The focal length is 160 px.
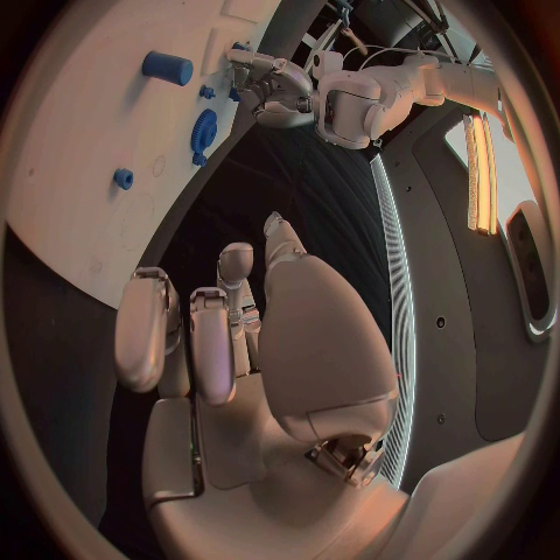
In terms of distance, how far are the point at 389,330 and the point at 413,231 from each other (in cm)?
99.4

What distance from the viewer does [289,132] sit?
0.99 metres

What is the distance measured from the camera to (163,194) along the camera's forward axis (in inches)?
7.30

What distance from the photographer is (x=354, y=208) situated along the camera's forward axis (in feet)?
4.09

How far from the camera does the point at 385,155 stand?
2.01 m

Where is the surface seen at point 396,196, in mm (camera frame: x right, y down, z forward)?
(1638, -912, 1664)

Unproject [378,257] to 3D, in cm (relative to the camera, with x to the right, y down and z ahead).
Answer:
(98.5, -17.4, 132.0)

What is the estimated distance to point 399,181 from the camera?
1.66m

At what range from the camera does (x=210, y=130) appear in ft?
0.62

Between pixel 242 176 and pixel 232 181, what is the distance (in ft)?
0.19

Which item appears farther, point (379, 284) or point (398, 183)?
point (398, 183)

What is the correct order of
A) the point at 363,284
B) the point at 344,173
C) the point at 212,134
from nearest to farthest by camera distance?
the point at 212,134, the point at 363,284, the point at 344,173

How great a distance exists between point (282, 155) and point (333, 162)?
27.21 inches

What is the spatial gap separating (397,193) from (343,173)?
105.5cm

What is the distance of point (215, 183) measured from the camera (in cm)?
55.8

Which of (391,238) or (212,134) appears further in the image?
(391,238)

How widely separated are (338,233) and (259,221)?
601mm

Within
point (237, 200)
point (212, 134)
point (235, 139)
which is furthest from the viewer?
point (237, 200)

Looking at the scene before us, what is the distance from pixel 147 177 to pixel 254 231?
50.1 cm

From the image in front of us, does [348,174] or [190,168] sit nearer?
[190,168]

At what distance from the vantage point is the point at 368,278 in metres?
1.11

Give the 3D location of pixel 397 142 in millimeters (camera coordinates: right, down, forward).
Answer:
(2078, -1885, 1823)

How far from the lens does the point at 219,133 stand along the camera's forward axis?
0.27 metres
